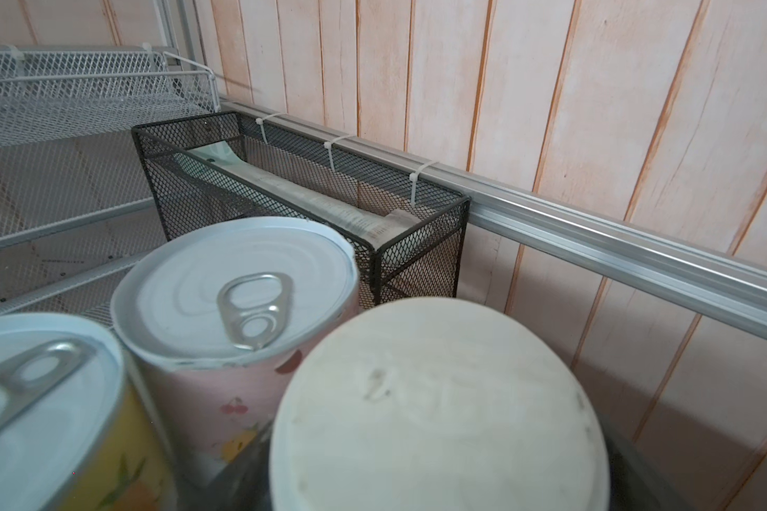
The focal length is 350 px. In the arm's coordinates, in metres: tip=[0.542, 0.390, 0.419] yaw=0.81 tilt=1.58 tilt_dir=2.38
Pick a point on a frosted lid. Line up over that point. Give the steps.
Frosted lid: at (436, 442)
Spot straight below the gripper: (430, 426)
Error right in the picture ≈ 0.000 m
Error up in the picture ≈ -0.020 m
Picture right, in the arm's axes = (cos(yaw), sin(yaw)) = (cos(0.81), sin(0.81)) = (0.689, 0.724)
Picture up, in the arm's axes = (-sin(yaw), cos(yaw)) = (-0.724, 0.689)
Move = error right * picture right + error up * picture up = 0.000 * (0.689, 0.724) + (-0.020) * (-0.724, 0.689) = (0.014, -0.014) m
Target = tip + move = (0.542, 0.390) + (0.014, -0.014) = (0.556, 0.376) m
Distance to move = sqrt(0.014^2 + (-0.014)^2) = 0.01980 m
Lined up to begin with (within 0.02 m)? 0.01980 < 0.02, so yes
